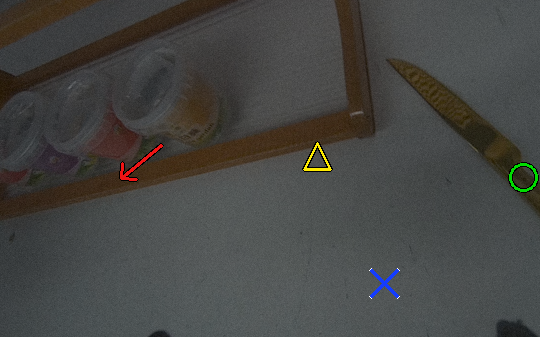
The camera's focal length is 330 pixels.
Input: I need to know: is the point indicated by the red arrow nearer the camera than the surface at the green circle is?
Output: No
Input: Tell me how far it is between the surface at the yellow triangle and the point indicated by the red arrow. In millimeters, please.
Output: 190
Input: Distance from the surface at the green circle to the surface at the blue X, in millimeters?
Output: 110
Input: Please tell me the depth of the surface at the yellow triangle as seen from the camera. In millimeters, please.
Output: 262
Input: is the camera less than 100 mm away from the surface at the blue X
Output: No
